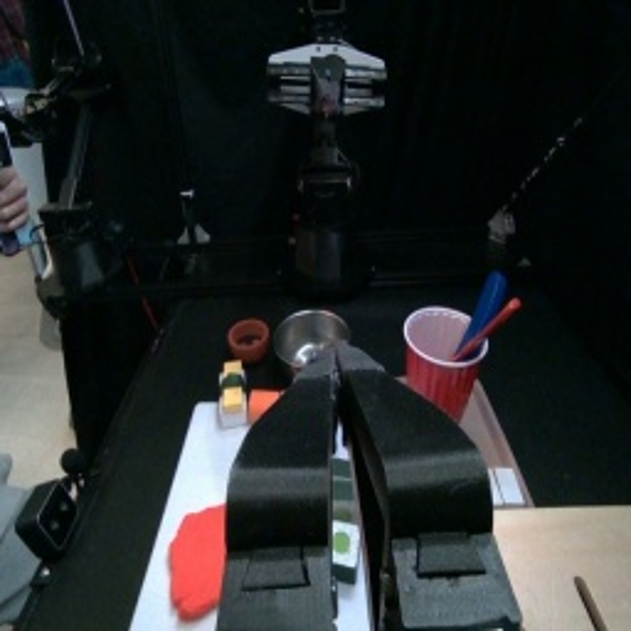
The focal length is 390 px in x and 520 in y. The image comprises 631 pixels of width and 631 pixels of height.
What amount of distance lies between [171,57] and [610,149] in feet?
2.635

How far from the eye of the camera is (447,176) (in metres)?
0.889

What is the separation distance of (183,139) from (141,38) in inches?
6.37

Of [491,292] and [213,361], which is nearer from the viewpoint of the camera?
[491,292]

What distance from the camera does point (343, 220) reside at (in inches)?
28.51

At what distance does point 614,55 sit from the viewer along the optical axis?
0.595 metres

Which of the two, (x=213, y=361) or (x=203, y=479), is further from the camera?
(x=213, y=361)

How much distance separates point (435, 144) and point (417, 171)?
5.6 cm

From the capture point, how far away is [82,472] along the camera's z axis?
1.517 feet

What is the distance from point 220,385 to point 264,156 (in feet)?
1.567

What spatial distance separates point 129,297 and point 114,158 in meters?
0.260

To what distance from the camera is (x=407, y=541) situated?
72 mm

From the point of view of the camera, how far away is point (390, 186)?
89.2 centimetres

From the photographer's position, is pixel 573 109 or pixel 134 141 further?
pixel 134 141

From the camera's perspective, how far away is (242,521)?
0.233ft

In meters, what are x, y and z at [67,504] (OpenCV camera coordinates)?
(-0.275, 0.156, 0.421)

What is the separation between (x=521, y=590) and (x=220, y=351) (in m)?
0.503

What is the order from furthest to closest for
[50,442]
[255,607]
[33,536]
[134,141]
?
1. [50,442]
2. [134,141]
3. [33,536]
4. [255,607]

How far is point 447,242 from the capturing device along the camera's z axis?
2.988 feet

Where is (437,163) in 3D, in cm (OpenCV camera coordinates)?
(27.2, -25.6, 87.8)

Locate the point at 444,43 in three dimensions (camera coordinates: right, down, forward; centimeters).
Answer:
(26.2, -42.0, 79.4)

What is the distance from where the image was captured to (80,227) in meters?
0.749

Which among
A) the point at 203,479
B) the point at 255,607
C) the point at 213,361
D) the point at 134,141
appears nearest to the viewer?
the point at 255,607
